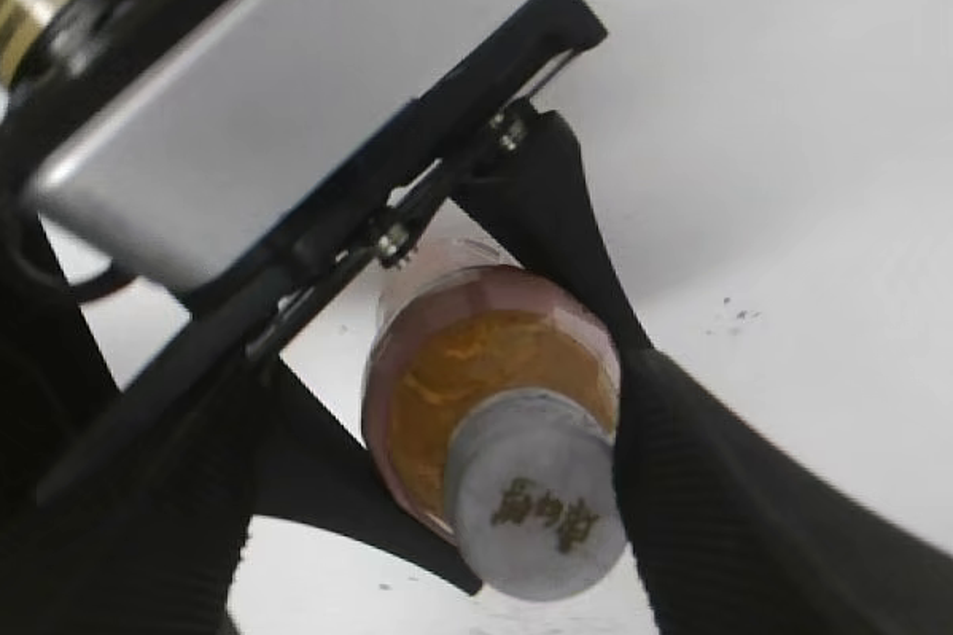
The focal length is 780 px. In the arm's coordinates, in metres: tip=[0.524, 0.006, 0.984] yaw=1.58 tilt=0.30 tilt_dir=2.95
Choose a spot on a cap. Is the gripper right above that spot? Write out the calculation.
Cap: at (540, 511)
Going straight down, the gripper lands at: (429, 372)
Error right in the image ~ 0.016 m
Error up in the image ~ -0.014 m
Image right, in the arm's axes = (cos(yaw), sin(yaw)) = (cos(1.58), sin(1.58)) = (-0.009, 1.000)
Image up, in the arm's axes = (-sin(yaw), cos(yaw)) = (-1.000, -0.009)
Move = error right * image right + error up * image up = 0.016 * (-0.009, 1.000) + (-0.014) * (-1.000, -0.009) = (0.014, 0.016) m
New position = tip + move = (0.524, 0.006) + (0.014, 0.016) = (0.538, 0.022) m
Length of the move = sqrt(0.014**2 + 0.016**2) = 0.021 m
Lined up (within 0.02 m)? 0.021 >= 0.02, so no
